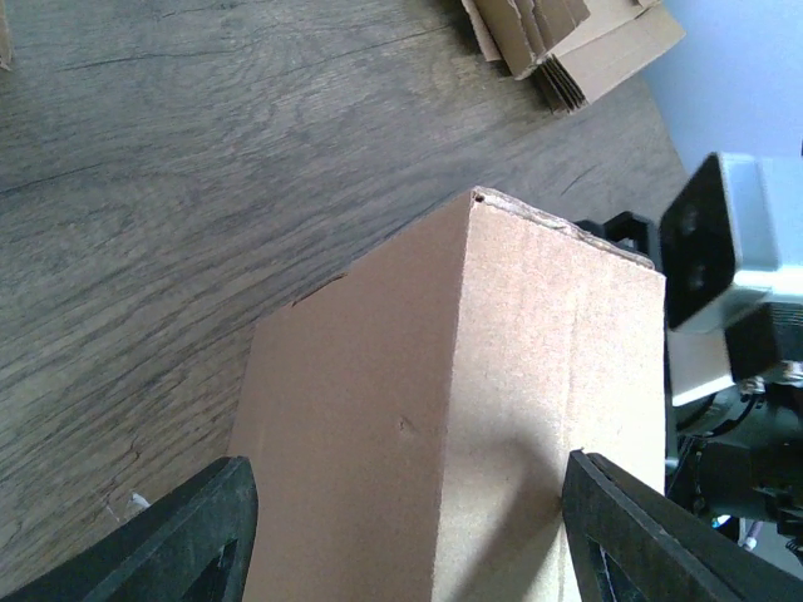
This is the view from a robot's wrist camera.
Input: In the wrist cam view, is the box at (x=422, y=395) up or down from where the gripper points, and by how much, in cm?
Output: up: 1.2
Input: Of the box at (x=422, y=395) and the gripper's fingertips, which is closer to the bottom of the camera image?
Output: the gripper's fingertips
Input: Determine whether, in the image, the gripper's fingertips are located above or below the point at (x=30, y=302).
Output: below
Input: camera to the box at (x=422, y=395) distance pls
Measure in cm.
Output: 10.2
